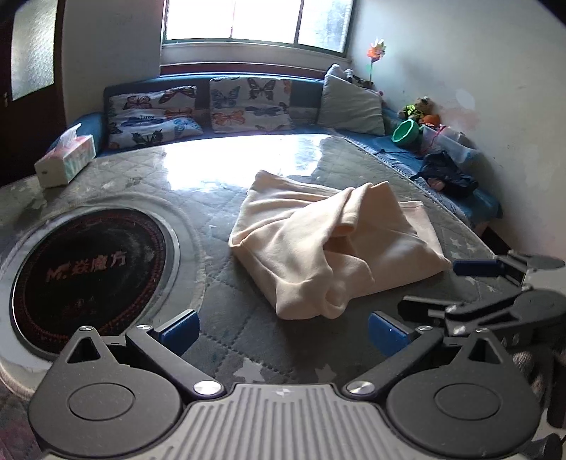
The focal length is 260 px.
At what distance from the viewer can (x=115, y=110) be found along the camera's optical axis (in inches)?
49.79

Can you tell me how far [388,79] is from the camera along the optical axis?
82.52 inches

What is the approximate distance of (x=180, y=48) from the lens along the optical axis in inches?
68.94

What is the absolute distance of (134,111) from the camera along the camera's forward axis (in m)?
1.31

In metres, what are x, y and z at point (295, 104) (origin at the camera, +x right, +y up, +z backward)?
(0.086, 1.139, -1.860)

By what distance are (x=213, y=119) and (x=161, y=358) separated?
1.80m

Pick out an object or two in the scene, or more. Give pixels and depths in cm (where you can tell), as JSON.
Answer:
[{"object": "round cooktop", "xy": [88, 280], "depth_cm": 22.6}, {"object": "table", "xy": [226, 283], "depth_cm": 25.2}, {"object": "bowl", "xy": [406, 133], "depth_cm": 171.9}, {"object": "garment", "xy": [332, 244]}, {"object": "sofa", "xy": [304, 92], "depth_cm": 183.8}, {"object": "tissue box", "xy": [65, 159]}]

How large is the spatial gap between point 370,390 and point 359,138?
206.5cm

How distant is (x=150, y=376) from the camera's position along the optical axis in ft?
0.20

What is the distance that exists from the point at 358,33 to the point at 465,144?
1900 mm

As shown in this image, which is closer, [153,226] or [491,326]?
[491,326]

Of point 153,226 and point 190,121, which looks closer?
point 153,226

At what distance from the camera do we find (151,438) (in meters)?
0.04

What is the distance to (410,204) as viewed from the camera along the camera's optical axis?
0.40 metres

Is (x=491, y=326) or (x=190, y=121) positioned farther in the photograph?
(x=190, y=121)

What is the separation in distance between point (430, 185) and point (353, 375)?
1469 mm

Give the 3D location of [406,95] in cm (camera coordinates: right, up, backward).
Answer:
(115.4, 144.4, -198.2)

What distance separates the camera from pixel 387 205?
0.32 meters
